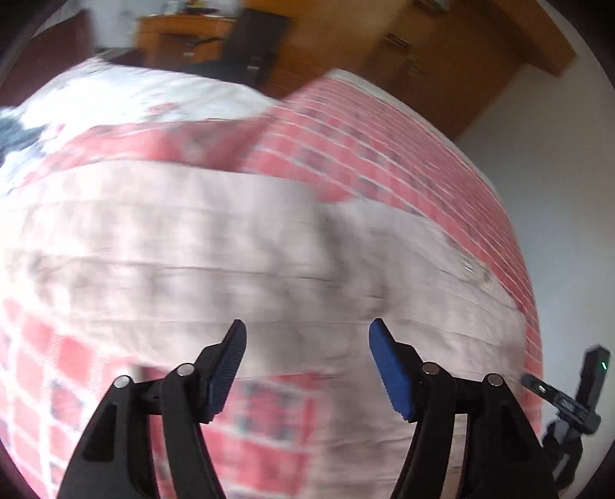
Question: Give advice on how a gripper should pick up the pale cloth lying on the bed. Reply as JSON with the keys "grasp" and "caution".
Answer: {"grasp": "Pinch a loose edge or fold of the cloth and lift slowly", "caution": "Avoid catching the bedding underneath"}

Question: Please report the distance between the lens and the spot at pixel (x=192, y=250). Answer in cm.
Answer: 16.6

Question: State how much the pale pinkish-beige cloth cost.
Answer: I can't tell from the photo how much the cloth cost.

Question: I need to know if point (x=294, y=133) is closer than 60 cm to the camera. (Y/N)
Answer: Y

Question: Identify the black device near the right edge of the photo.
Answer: It looks like part of another robot gripper or gripping tool.

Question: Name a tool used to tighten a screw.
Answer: A screwdriver

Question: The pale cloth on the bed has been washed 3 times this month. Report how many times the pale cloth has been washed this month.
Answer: It has been washed 3 times this month.

